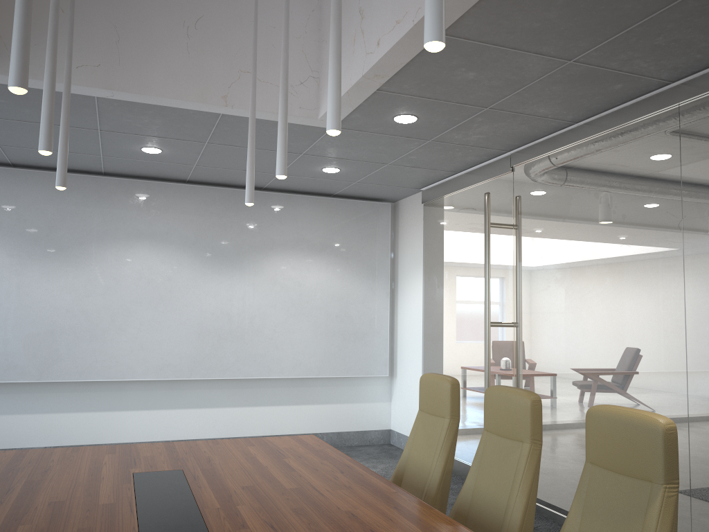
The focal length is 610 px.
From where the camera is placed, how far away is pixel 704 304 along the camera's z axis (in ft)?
13.7

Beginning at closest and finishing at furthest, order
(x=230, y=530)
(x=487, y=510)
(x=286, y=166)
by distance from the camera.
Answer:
1. (x=230, y=530)
2. (x=487, y=510)
3. (x=286, y=166)

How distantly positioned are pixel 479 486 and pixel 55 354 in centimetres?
568

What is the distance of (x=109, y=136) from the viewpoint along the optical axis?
6.02m

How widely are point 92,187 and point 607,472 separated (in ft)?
22.0

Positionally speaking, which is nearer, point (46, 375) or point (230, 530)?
point (230, 530)

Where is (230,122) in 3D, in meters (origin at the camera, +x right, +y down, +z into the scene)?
(-1.12, -1.29, 5.55)

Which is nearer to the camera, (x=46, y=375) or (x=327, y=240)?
(x=46, y=375)

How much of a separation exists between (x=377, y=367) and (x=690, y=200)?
5.11m

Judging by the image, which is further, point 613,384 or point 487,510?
point 613,384

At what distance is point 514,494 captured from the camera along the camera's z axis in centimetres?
302

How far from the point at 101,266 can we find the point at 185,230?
3.56 ft

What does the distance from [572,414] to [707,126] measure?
256 centimetres

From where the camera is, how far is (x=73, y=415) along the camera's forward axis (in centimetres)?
737

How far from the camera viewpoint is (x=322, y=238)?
8457 mm

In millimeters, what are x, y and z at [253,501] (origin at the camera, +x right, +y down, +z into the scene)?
(-475, 1100, 2873)

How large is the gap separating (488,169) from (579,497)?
4563mm

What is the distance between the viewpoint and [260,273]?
8108mm

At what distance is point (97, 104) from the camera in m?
5.13

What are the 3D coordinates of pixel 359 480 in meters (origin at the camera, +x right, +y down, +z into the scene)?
(0.03, 1.15, 3.28)

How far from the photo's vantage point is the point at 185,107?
5.13 m

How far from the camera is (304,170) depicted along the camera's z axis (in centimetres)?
727

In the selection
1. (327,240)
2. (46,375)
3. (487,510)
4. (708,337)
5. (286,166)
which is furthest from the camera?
(327,240)
